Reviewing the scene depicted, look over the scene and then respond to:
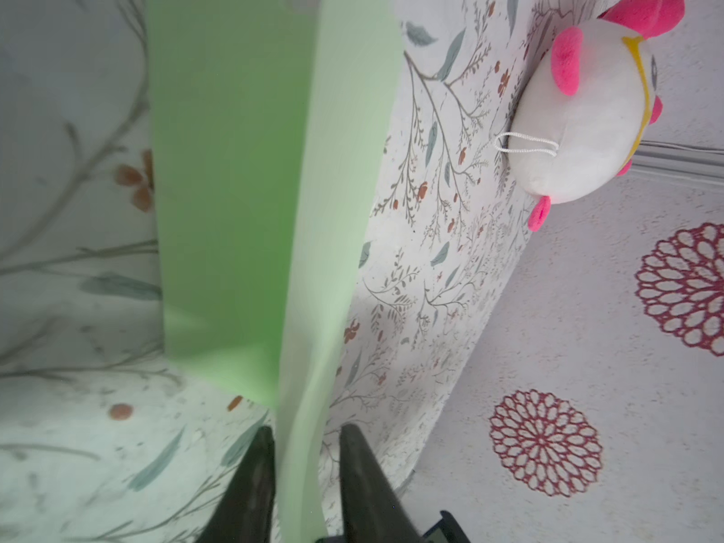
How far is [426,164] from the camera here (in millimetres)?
191

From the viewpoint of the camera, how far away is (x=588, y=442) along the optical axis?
2.080ft

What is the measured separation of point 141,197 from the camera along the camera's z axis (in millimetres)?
70

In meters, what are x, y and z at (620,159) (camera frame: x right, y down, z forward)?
(0.184, -0.076, 0.257)

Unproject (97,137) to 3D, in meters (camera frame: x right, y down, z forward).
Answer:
(-0.059, -0.028, 0.058)

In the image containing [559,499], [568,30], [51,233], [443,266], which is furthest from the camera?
[559,499]

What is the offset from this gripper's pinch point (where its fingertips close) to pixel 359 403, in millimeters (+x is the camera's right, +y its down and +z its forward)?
(12, 53, 164)

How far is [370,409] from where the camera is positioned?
0.287 m

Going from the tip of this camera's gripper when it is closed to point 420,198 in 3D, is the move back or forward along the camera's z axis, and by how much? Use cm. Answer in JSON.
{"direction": "forward", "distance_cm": 10.9}

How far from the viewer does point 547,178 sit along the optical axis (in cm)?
26.9

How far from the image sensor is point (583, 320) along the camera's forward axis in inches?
26.45

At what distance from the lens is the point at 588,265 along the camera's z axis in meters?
0.687

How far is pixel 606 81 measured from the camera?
9.09 inches

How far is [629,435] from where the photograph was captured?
2.026ft

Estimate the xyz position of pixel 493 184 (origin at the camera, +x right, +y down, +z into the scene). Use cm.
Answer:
(12.3, -7.9, 31.9)

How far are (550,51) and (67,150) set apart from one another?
0.307 m

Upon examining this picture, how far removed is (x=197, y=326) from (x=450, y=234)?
0.751 feet

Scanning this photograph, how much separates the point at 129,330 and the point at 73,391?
2.0cm

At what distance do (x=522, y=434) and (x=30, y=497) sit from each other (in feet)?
2.504

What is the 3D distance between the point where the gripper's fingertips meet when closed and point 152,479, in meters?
0.070

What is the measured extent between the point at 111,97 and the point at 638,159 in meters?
0.849

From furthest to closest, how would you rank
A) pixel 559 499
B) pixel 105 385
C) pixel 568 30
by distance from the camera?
pixel 559 499
pixel 568 30
pixel 105 385

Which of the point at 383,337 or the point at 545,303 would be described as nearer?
the point at 383,337

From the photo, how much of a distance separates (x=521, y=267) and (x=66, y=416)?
2.553 feet

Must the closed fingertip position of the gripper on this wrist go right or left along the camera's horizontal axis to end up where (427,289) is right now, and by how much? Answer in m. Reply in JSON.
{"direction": "right", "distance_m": 0.072}

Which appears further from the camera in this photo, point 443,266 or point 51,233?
point 443,266

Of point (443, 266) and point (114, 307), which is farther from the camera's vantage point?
point (443, 266)
